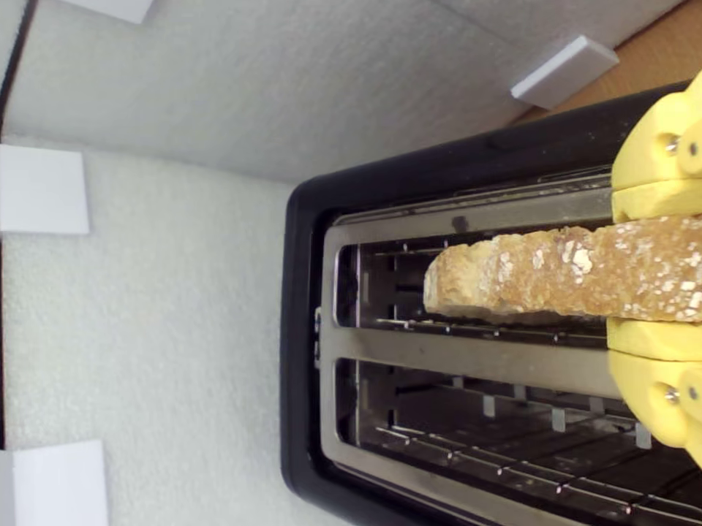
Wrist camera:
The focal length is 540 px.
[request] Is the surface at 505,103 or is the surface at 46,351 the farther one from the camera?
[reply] surface at 505,103
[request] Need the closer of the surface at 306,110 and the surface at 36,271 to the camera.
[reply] surface at 36,271
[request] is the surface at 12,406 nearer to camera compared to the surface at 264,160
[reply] Yep.
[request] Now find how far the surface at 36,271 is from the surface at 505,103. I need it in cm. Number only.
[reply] 45
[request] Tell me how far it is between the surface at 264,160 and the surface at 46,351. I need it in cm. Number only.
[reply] 27
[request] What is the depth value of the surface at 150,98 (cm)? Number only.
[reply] 43
